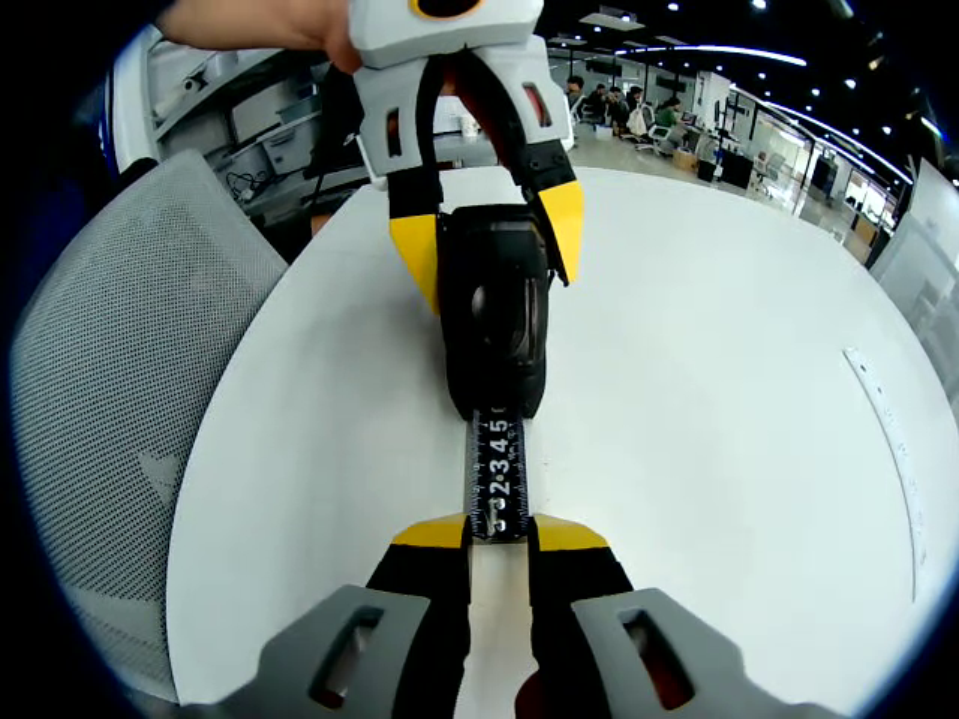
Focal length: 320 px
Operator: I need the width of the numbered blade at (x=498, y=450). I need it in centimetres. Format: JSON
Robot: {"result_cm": 2.3}
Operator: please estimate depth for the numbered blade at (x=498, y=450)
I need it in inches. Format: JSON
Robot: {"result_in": 5.0}
